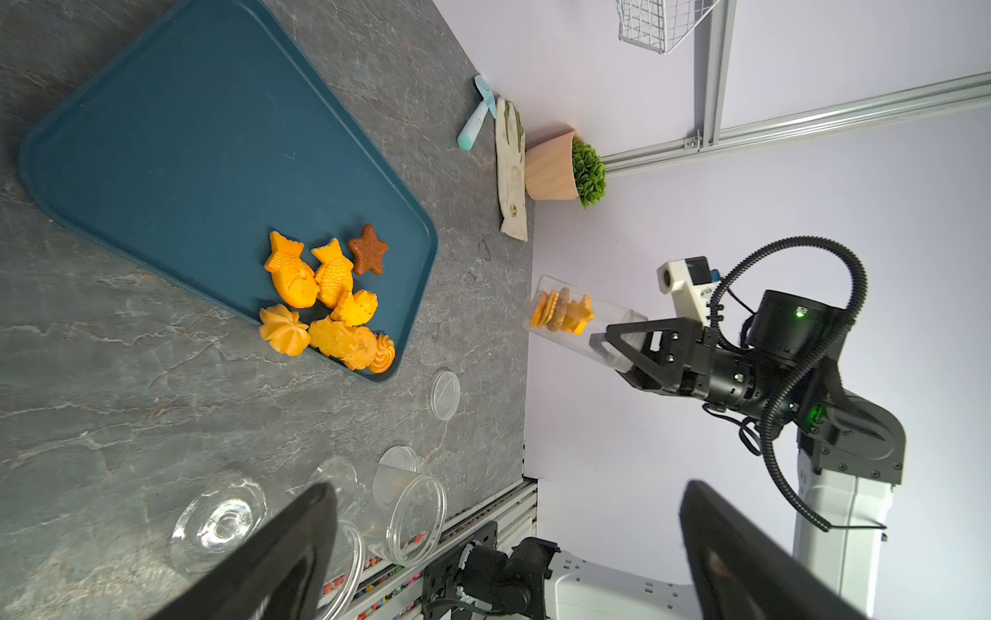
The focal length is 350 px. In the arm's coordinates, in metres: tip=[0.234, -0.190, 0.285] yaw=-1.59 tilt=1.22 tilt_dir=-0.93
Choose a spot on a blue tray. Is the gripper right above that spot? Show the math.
Blue tray: pixel (204, 147)
Going straight down, the gripper lands at: (98, 428)
Gap right in the picture ≈ 0.029 m
Gap up in the picture ≈ 0.181 m
Picture right, in the arm's axes = (cos(yaw), sin(yaw)) = (cos(-1.59), sin(-1.59)) = (-0.019, -1.000)
Picture up, in the arm's axes = (-sin(yaw), cos(yaw)) = (1.000, -0.019)
Move = gap right * picture right + gap up * picture up = 0.029 * (-0.019, -1.000) + 0.181 * (1.000, -0.019) = (0.180, -0.032) m
Goal = tip + move = (0.234, -0.190) + (0.180, -0.032) = (0.414, -0.222) m
Length of the move = sqrt(0.180^2 + (-0.032)^2) = 0.183 m
Lined up (within 0.02 m)? 0.183 >= 0.02, so no
